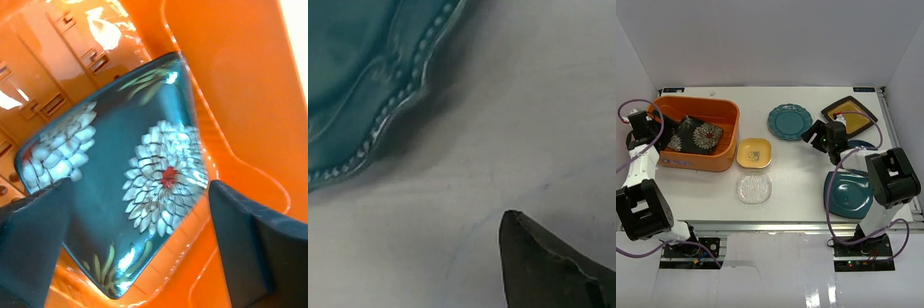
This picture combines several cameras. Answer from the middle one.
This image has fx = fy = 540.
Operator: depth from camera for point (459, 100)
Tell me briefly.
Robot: The distance from the camera to point (459, 100) is 18.8 cm.
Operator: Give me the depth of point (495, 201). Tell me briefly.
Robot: The distance from the camera to point (495, 201) is 18.1 cm.
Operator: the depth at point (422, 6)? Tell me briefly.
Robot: The range from the camera to point (422, 6) is 17.5 cm.
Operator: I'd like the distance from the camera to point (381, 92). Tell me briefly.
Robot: By my estimate, point (381, 92) is 18.2 cm from the camera.
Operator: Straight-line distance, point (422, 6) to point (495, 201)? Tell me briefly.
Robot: Straight-line distance, point (422, 6) to point (495, 201): 6.9 cm.
